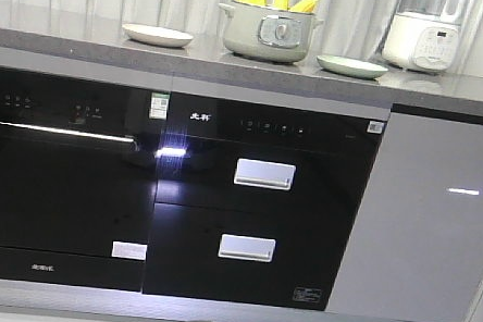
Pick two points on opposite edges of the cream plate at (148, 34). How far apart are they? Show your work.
Physical size ~ 17.3 cm
Edges: (124, 31), (190, 40)
Apparent size = sqrt((190 - 124)**2 + (40 - 31)**2) = 67 px
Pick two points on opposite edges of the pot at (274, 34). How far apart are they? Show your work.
Physical size ~ 22.4 cm
Edges: (226, 27), (309, 40)
Apparent size = sqrt((309 - 226)**2 + (40 - 27)**2) = 84 px
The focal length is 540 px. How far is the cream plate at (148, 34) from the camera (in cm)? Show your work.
Distance = focal length * physical size / apparent size = 540 * 17.3 / 67 = 139.4 cm
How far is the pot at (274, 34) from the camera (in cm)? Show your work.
Distance = focal length * physical size / apparent size = 540 * 22.4 / 84 = 144.0 cm
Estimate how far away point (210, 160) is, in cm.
145.9
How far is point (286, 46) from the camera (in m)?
1.414
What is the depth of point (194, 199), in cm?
150.5
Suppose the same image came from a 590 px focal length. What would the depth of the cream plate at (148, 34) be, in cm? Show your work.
Distance = focal length * physical size / apparent size = 590 * 17.3 / 67 = 152.3 cm
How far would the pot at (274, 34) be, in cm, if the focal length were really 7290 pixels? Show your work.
Distance = focal length * physical size / apparent size = 7290 * 22.4 / 84 = 1944.0 cm
